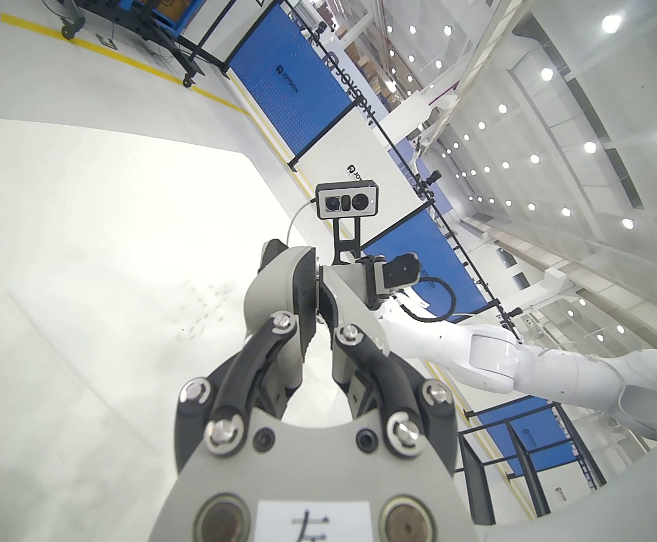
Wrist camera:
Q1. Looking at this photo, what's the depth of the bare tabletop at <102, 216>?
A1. 0.28 meters.

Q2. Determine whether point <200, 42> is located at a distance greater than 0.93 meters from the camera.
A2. Yes.

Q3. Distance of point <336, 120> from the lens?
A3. 2.76 meters.

